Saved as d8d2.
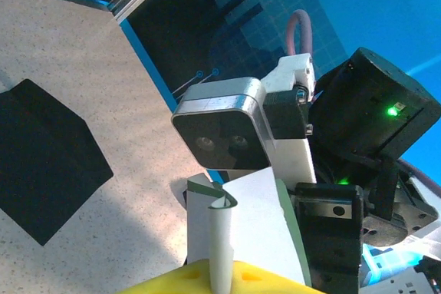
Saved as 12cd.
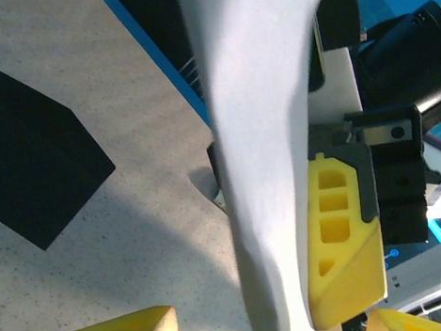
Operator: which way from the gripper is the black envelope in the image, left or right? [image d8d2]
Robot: left
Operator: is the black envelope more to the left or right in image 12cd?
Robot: left
